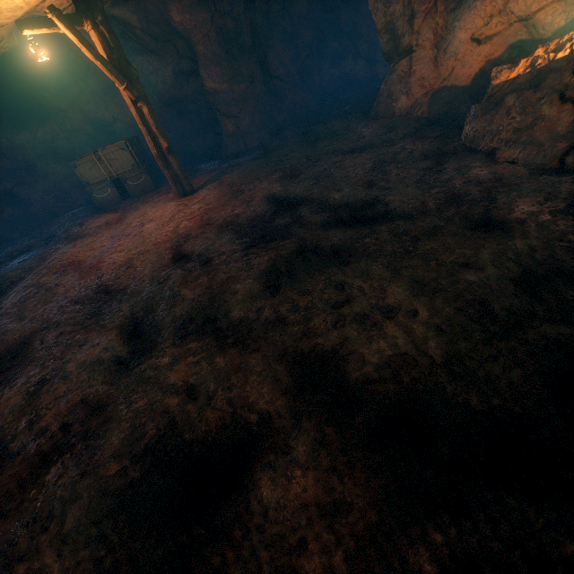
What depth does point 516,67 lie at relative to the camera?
5.26m

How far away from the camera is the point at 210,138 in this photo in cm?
1275

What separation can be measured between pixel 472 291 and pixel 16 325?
6.77 metres

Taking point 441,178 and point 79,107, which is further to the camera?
point 79,107

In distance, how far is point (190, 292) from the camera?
4.11 m

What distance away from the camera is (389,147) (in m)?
6.37

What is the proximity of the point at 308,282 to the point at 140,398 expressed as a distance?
2.23 metres

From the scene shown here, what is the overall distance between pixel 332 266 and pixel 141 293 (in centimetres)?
312

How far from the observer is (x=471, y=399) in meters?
2.00

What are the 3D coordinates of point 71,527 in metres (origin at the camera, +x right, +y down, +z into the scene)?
(-1.58, 1.76, 2.10)

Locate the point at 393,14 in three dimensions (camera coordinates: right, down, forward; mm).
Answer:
(2595, -6646, 7008)

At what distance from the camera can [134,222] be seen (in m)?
7.86

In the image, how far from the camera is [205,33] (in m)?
9.10

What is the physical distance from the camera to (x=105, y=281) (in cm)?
544

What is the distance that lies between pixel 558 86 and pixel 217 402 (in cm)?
623

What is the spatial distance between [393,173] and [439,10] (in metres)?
4.78

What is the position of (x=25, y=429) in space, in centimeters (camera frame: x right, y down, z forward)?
(-276, 150, 303)

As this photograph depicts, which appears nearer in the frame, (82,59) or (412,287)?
(412,287)

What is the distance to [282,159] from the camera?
8.76 m

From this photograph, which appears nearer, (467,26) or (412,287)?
(412,287)

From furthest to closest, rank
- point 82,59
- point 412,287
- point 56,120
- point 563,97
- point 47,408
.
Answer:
1. point 56,120
2. point 82,59
3. point 563,97
4. point 47,408
5. point 412,287

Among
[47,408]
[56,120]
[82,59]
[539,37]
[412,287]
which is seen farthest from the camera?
[56,120]

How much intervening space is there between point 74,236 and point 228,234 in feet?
20.7
